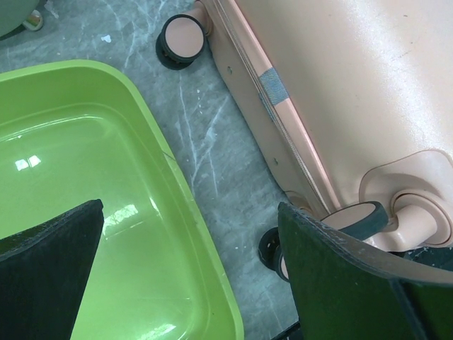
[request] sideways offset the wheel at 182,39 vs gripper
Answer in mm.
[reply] left 19 millimeters
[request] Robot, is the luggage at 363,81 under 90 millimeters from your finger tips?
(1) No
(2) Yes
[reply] 1
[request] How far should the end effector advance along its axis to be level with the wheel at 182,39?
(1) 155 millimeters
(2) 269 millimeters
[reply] 2
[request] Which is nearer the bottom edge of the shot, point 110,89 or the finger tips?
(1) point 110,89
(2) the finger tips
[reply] 2
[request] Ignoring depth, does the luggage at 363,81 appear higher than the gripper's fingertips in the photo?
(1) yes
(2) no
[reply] 1
